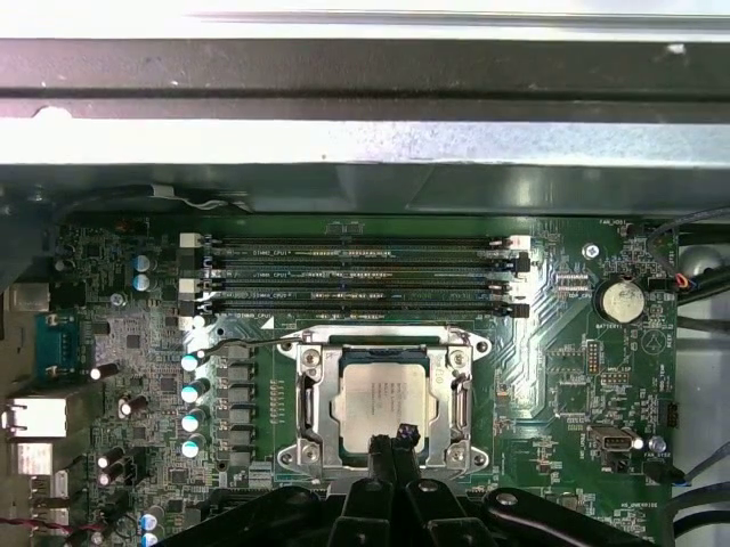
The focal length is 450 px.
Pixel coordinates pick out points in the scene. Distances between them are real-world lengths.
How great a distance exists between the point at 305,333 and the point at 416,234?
7.2 cm

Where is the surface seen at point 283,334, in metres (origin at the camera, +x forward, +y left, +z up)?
(0.221, 0.039, -0.027)

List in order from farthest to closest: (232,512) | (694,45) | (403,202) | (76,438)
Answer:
(76,438), (403,202), (232,512), (694,45)

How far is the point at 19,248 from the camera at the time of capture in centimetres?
16.5

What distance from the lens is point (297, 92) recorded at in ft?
0.224

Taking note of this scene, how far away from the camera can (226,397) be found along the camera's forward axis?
0.726 feet

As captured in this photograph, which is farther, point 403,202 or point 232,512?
point 403,202

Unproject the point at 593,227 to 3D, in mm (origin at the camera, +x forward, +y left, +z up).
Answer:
(220, -112, 26)

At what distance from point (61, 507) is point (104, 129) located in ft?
0.706

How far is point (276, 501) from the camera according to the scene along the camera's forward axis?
4.09 inches

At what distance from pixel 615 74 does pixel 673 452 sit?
24.5 centimetres

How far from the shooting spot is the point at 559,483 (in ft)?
0.732

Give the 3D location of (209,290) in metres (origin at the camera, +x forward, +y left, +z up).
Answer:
(0.208, 0.071, -0.005)

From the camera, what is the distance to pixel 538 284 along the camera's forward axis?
22.0cm

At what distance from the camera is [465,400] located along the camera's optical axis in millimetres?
216

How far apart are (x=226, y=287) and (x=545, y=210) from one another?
15.4 cm

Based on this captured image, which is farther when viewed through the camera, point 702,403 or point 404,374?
point 702,403

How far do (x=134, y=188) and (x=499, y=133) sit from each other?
14.3 cm

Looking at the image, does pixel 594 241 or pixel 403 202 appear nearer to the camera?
pixel 403 202

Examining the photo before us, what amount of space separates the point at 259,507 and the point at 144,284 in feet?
0.474

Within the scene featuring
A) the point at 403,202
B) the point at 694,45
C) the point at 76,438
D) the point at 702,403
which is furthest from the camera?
the point at 702,403

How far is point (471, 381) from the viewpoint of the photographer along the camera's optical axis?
8.53 inches

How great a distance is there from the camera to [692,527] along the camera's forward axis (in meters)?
0.227
